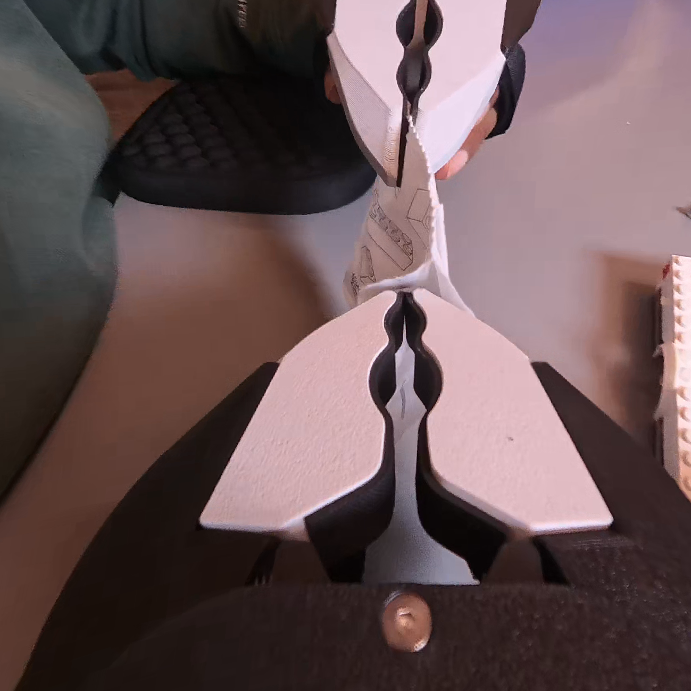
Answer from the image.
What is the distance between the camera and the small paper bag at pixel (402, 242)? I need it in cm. 13.9 centimeters.
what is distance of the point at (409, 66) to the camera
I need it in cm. 18.0 centimeters.
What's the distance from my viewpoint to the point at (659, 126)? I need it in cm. 23.8 centimeters.
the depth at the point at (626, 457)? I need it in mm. 69 millimeters.
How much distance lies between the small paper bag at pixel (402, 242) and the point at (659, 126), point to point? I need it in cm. 23.1 centimeters.
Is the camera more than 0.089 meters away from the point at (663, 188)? Yes.
